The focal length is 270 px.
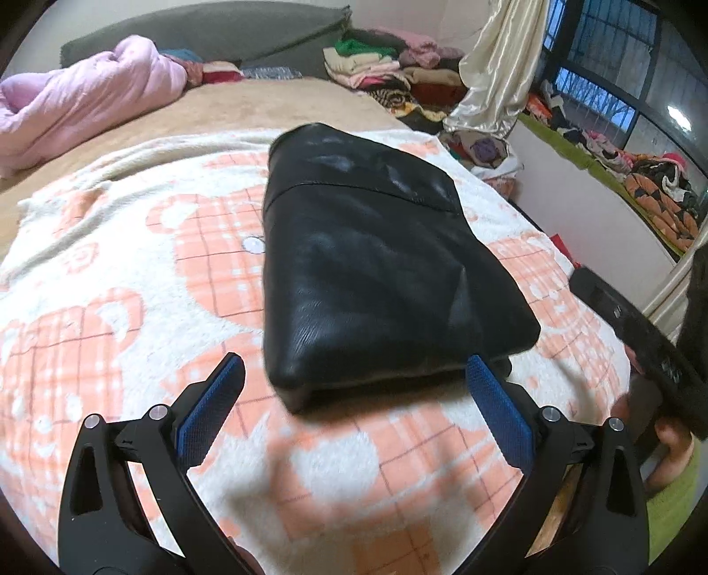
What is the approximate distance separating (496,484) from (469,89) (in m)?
2.013

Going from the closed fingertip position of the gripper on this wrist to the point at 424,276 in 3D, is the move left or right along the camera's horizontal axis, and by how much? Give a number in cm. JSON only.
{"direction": "right", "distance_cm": 4.5}

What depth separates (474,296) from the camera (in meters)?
0.170

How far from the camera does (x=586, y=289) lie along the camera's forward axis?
0.181 metres

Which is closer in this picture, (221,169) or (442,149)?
(221,169)

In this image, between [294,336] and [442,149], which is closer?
[294,336]

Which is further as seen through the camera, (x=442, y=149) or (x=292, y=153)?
(x=442, y=149)

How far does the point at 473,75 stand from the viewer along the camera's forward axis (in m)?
1.325

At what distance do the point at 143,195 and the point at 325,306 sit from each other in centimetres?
35.9

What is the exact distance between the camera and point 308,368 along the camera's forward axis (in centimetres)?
12.4

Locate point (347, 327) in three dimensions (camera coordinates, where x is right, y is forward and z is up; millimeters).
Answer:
(-3, 136, -23)

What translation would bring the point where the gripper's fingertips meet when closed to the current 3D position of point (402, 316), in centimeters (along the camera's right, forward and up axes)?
(2.7, 1.8, 1.6)

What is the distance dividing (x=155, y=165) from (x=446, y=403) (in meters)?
0.546

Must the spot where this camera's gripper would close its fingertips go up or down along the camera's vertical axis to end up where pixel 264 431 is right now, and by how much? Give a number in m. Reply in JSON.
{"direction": "down", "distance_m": 0.068}

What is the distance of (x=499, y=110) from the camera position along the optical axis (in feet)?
4.315

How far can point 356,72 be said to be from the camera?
1226 millimetres

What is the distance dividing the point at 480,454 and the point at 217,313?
25.2 cm

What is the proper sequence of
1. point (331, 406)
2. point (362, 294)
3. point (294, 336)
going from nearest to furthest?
point (294, 336)
point (362, 294)
point (331, 406)

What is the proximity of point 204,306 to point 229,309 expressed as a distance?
0.082 ft

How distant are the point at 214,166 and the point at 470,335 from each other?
437mm

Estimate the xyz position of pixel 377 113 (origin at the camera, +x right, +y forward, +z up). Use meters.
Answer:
(0.091, 0.880, 0.632)

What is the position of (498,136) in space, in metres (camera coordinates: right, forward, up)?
(0.936, 1.387, 0.932)

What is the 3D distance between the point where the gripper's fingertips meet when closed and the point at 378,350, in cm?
1.4

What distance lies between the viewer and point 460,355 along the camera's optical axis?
15.3 centimetres

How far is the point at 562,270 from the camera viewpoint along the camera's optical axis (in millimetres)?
398

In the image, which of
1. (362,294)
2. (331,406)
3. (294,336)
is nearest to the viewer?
(294,336)

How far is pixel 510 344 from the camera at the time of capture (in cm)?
16.5
